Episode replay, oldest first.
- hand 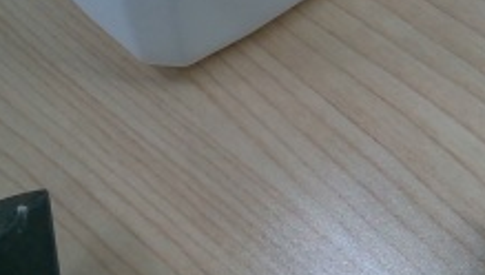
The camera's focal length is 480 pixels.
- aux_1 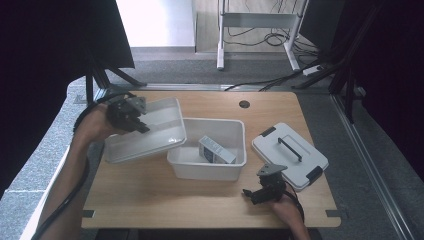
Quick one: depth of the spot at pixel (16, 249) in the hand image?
7.1cm

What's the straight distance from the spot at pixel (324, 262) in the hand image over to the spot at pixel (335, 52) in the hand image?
5.7cm

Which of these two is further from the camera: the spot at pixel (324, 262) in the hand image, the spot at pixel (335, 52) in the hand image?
the spot at pixel (335, 52) in the hand image

